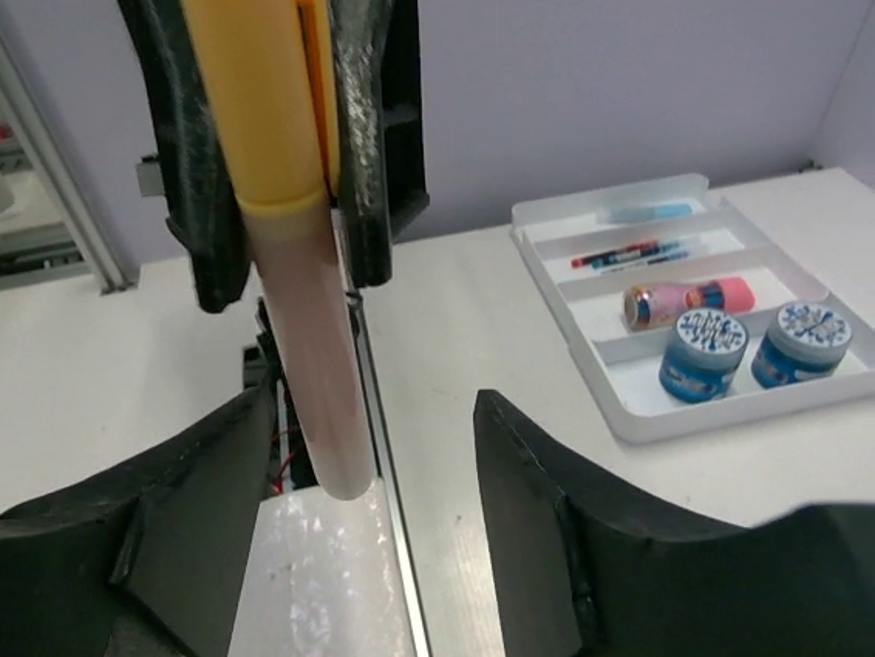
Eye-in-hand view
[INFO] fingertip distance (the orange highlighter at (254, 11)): 9.6 centimeters.
